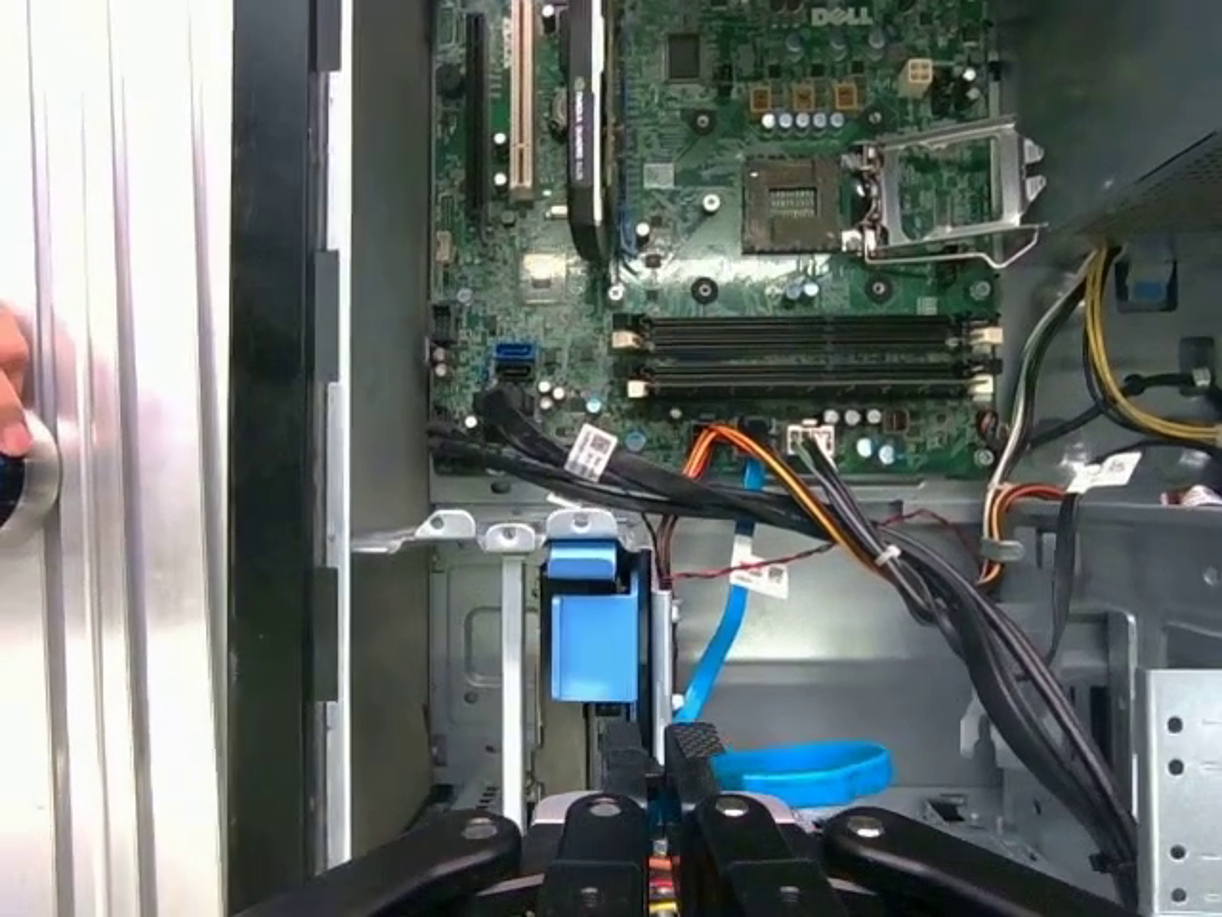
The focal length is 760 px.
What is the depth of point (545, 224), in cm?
33.2
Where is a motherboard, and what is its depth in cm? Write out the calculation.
Location: (673, 234)
Edges: (434, 238), (967, 238)
Size in the image = 967 - 434 = 533 px
Physical size ~ 22.4 cm
Depth = focal length * physical size / size in the image = 760 * 22.4 / 533 = 31.9 cm
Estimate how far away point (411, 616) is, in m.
0.314
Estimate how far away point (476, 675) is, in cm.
34.2
